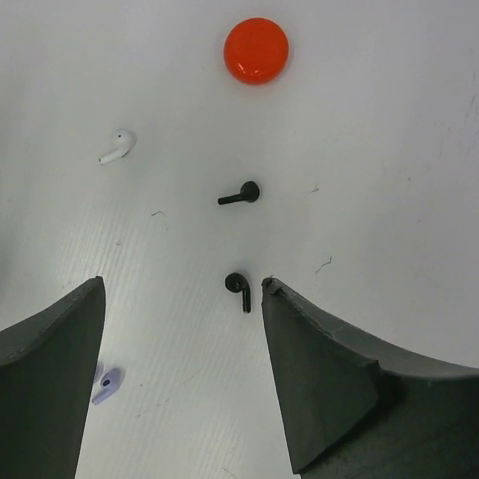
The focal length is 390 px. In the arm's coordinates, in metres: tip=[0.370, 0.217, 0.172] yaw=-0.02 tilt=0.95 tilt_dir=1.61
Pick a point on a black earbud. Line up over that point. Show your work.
Black earbud: at (238, 284)
Where the gripper would land: (201, 275)
Gap right in the picture ≈ 0.028 m
Gap up in the picture ≈ -0.007 m
Picture right, in the arm's axes = (cos(yaw), sin(yaw)) = (cos(-0.02), sin(-0.02)) = (1.000, -0.020)
Picture up, in the arm's axes = (-sin(yaw), cos(yaw)) = (0.020, 1.000)
Move = gap right × picture right + gap up × picture up = 0.028 × (1.000, -0.020) + (-0.007) × (0.020, 1.000) = (0.028, -0.008) m
Goal = tip + move = (0.370, 0.217) + (0.028, -0.008) = (0.398, 0.209) m
Distance to move = √(0.028² + (-0.008)²) = 0.029 m
Lined up already (within 0.02 m)? 0.029 ≥ 0.02, so no
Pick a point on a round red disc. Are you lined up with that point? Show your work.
Round red disc: at (255, 49)
Where the gripper would land: (201, 275)
Gap right in the picture ≈ 0.043 m
Gap up in the picture ≈ 0.169 m
Picture right, in the arm's axes = (cos(yaw), sin(yaw)) = (cos(-0.02), sin(-0.02)) = (1.000, -0.020)
Picture up, in the arm's axes = (-sin(yaw), cos(yaw)) = (0.020, 1.000)
Move = gap right × picture right + gap up × picture up = 0.043 × (1.000, -0.020) + 0.169 × (0.020, 1.000) = (0.046, 0.168) m
Goal = tip + move = (0.370, 0.217) + (0.046, 0.168) = (0.416, 0.385) m
Distance to move = √(0.046² + 0.168²) = 0.174 m
Lined up (within 0.02 m)? 0.174 ≥ 0.02, so no
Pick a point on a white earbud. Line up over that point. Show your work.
White earbud: at (124, 140)
Where the gripper would land: (201, 275)
Gap right in the picture ≈ -0.060 m
Gap up in the picture ≈ 0.107 m
Picture right, in the arm's axes = (cos(yaw), sin(yaw)) = (cos(-0.02), sin(-0.02)) = (1.000, -0.020)
Picture up, in the arm's axes = (-sin(yaw), cos(yaw)) = (0.020, 1.000)
Move = gap right × picture right + gap up × picture up = -0.060 × (1.000, -0.020) + 0.107 × (0.020, 1.000) = (-0.058, 0.108) m
Goal = tip + move = (0.370, 0.217) + (-0.058, 0.108) = (0.312, 0.325) m
Distance to move = √((-0.058)² + 0.108²) = 0.123 m
Lined up already (within 0.02 m)? 0.123 ≥ 0.02, so no
